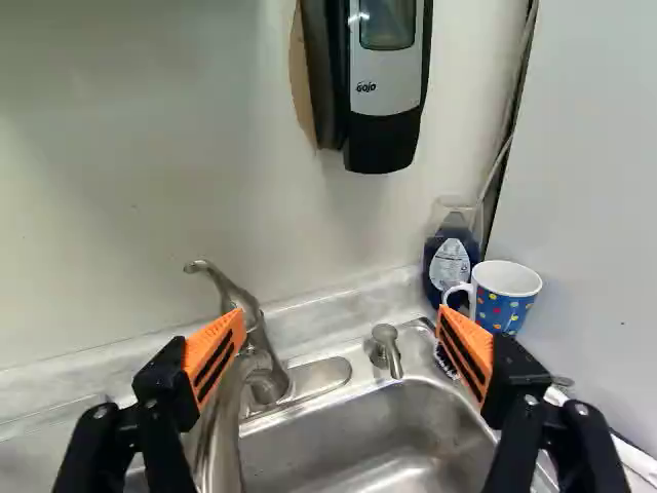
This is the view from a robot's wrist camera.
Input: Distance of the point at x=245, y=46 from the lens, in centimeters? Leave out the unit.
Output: 26.3
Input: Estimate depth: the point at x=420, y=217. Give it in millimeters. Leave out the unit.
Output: 437
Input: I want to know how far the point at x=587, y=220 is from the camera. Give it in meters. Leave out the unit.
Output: 0.278
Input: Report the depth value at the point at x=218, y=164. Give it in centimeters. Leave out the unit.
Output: 30.9
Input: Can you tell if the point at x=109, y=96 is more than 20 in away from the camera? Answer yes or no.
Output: No
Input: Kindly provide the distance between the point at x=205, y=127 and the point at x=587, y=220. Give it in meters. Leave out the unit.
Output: 0.460
